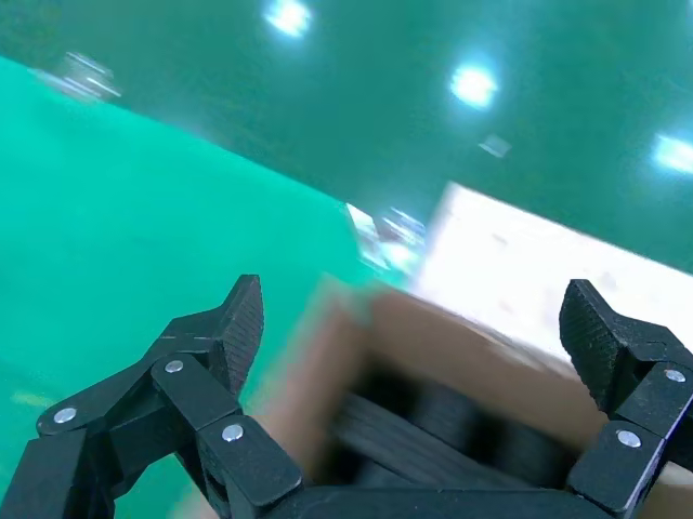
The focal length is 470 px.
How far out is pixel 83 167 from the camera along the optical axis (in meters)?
0.659

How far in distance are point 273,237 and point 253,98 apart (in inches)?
9.24

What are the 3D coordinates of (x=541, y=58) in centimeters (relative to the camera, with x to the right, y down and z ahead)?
(27.5, -28.2, 64.3)

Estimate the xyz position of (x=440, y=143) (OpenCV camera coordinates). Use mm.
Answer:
(124, -152, 612)

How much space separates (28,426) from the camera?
53.0 centimetres

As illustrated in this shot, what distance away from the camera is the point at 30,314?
583mm

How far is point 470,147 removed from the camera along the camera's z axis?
602mm

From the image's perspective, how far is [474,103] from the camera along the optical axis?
2.064 ft

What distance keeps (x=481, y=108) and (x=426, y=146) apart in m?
0.096

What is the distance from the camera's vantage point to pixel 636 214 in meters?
0.547

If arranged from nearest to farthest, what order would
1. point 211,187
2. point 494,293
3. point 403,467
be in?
point 403,467 < point 494,293 < point 211,187

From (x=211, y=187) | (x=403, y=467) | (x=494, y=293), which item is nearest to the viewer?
(x=403, y=467)

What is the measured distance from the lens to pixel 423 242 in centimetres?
55.1

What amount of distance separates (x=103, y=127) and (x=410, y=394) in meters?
0.559

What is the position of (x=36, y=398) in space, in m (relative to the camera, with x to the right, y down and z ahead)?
(-0.338, 0.153, 0.540)

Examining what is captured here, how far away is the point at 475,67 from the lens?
65.2 centimetres

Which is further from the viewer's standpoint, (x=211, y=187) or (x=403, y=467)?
(x=211, y=187)

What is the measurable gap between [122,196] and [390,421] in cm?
45.1

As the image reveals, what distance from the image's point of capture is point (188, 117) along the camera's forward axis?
688 mm

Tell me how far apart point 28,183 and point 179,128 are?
207 mm

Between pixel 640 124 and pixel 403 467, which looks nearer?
pixel 403 467

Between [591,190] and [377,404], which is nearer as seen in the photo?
[377,404]

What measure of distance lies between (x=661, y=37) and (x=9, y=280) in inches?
36.10
